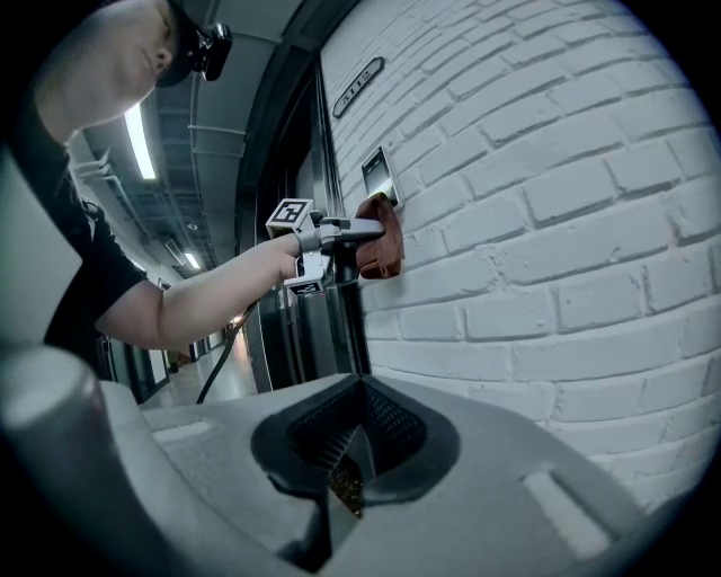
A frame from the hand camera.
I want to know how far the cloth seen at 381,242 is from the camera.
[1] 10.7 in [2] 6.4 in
1
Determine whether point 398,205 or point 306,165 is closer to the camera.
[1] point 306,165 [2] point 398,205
2
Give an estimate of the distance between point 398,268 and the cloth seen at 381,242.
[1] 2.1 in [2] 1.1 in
1
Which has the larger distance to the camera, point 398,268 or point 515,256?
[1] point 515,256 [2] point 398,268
2
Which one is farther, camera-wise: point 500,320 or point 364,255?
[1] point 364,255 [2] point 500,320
1
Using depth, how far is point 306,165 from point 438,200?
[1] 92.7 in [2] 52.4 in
2
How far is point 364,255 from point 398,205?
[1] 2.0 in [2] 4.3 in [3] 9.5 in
2
